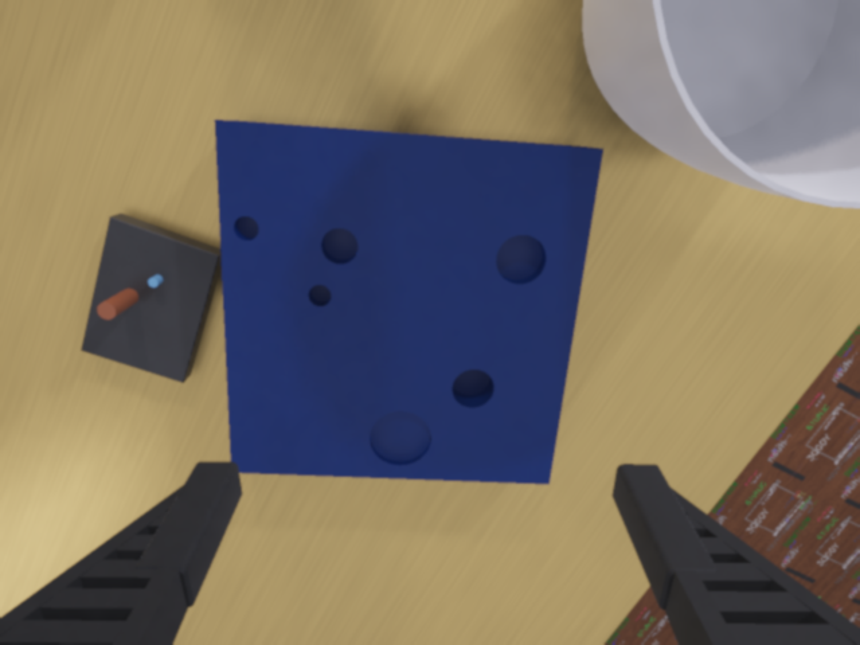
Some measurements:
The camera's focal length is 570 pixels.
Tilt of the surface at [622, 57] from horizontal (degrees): 86 deg
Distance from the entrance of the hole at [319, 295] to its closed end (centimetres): 0.8 centimeters
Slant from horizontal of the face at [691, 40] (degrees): 0 deg
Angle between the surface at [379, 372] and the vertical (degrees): 90 deg
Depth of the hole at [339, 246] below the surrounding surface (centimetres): 0.9 centimeters
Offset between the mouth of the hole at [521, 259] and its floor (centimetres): 0.8 centimeters
